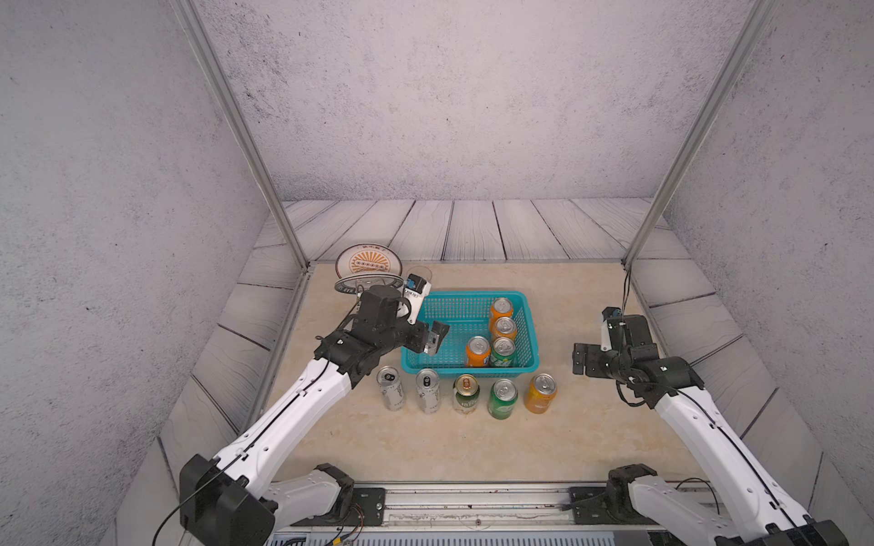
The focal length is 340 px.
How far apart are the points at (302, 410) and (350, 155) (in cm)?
74.1
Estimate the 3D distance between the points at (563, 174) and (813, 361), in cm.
68.8
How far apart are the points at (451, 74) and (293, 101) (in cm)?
40.0
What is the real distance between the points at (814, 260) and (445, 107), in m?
0.830
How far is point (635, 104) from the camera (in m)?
0.870
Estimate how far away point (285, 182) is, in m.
1.031
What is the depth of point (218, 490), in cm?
44.0
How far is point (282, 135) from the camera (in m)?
0.926
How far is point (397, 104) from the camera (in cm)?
87.2
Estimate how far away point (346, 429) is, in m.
0.862
